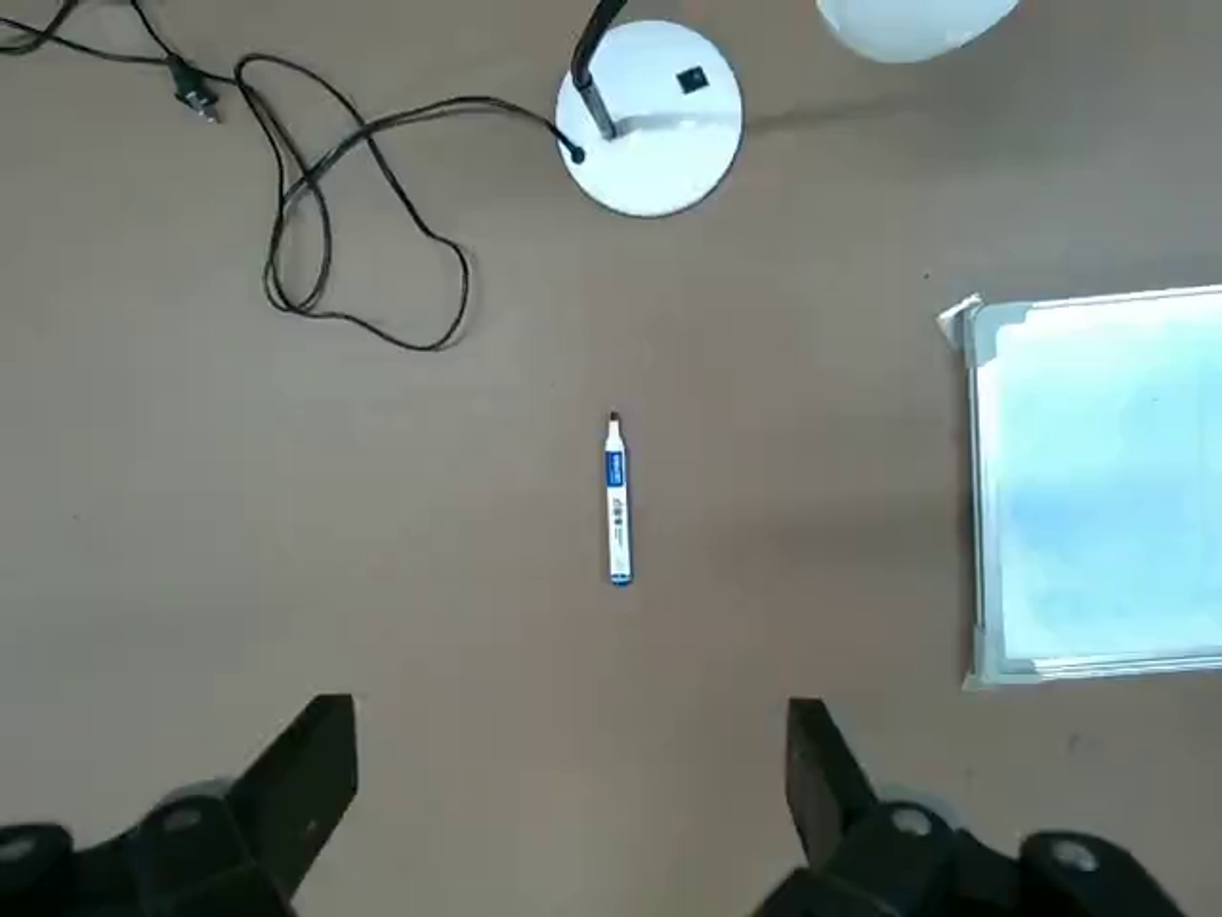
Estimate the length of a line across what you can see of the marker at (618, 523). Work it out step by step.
Real span: about 13.6 cm
Edge pixels: (613, 413), (621, 585)
Span in the image = sqrt((621 - 613)^2 + (585 - 413)^2) = 172 px
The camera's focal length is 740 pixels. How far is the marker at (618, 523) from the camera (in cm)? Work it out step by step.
Depth = focal length * real span / span in the image = 740 * 13.6 / 172 = 58.5 cm
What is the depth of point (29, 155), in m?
0.591
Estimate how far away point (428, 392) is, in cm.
59.3
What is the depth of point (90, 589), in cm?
62.6
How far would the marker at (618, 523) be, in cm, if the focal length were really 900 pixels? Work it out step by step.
Depth = focal length * real span / span in the image = 900 * 13.6 / 172 = 71.2 cm
